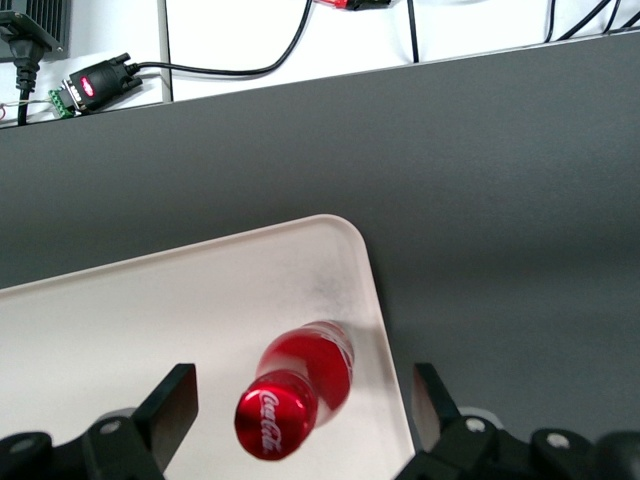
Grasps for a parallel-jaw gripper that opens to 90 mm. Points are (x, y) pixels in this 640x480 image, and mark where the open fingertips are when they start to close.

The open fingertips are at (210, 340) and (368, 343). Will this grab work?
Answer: No

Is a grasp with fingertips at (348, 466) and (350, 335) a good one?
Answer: No

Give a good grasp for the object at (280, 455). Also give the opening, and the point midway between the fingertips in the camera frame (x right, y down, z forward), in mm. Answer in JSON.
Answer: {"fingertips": [[240, 363], [335, 435]], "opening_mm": 50, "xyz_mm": [-16, 67, 162]}

